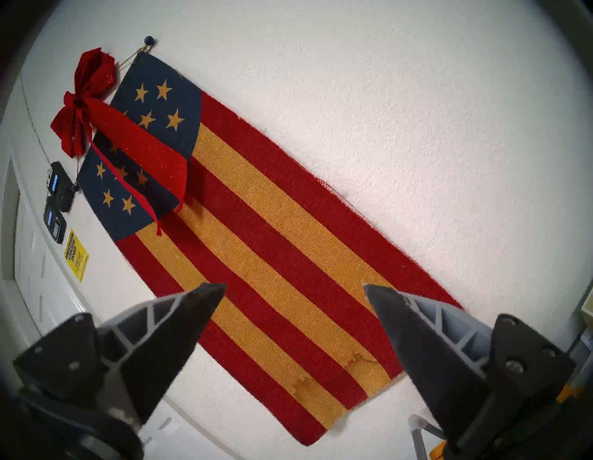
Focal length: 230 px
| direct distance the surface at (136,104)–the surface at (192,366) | 50.8 centimeters |
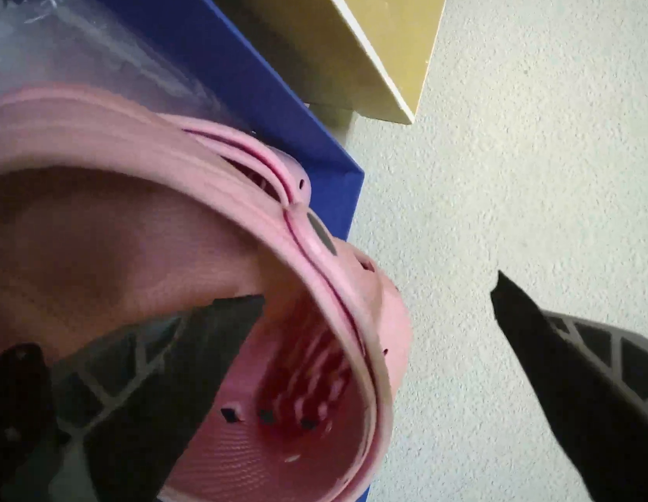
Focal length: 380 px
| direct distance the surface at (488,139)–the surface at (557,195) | 7.5 centimeters |
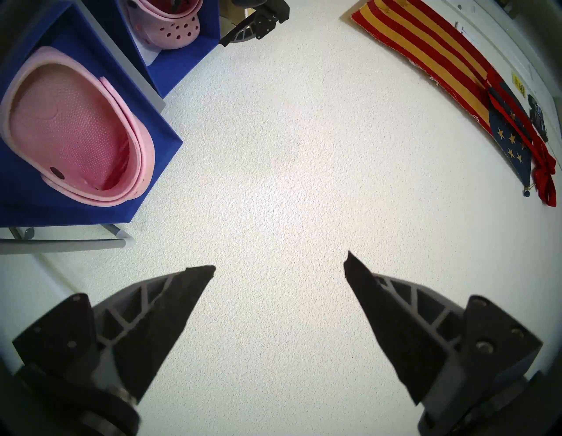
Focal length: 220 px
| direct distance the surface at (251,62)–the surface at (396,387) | 73.9 centimeters |
